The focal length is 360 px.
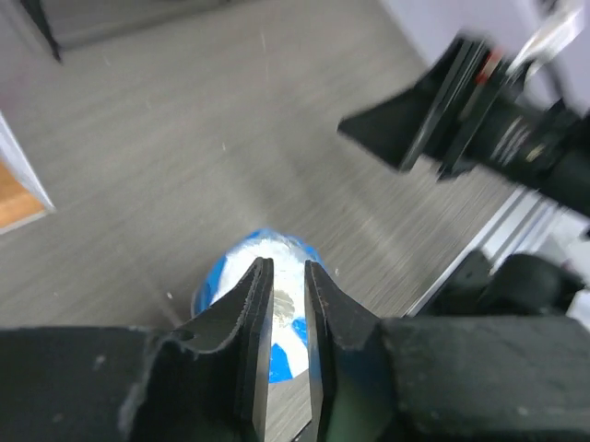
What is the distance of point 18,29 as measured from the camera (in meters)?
0.361

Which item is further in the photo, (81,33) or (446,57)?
(81,33)

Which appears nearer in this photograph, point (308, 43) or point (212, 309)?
point (212, 309)

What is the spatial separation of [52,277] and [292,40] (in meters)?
0.398

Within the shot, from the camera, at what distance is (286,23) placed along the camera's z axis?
485 mm

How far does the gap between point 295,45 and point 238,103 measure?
0.128 metres

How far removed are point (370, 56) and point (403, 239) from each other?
0.274 meters

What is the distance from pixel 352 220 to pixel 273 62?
0.745ft

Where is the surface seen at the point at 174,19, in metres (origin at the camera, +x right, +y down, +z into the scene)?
(-0.144, -0.242, 0.426)

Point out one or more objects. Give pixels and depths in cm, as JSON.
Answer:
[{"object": "blue-white roll", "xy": [277, 359], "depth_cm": 26.3}]

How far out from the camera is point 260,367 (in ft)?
0.334

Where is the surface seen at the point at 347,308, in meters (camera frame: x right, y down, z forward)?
(0.013, 0.022, 0.091)

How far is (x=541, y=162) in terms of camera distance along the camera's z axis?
0.795 ft

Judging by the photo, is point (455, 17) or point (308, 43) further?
point (455, 17)

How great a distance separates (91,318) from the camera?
0.324 m

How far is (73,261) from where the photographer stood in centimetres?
33.0

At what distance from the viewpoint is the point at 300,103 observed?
0.463 metres

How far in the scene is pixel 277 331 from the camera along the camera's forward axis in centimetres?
26.6
